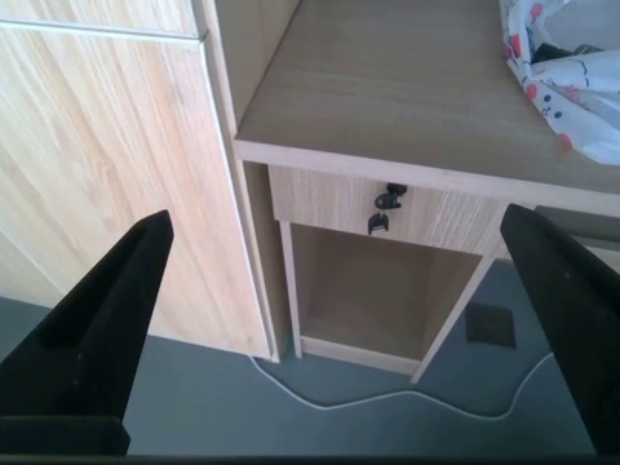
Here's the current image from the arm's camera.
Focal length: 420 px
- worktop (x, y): (x=399, y=78)
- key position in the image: (x=384, y=204)
